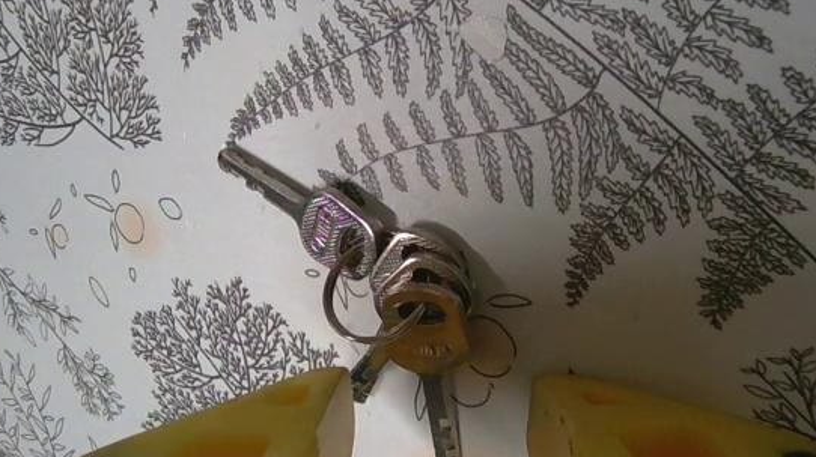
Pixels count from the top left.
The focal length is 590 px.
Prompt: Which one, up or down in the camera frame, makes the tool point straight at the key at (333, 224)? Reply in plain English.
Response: Needs to go up.

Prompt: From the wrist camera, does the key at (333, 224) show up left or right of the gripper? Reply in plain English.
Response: Easy: left.

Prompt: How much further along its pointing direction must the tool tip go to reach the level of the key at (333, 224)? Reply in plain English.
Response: Around 1.7 cm to go.

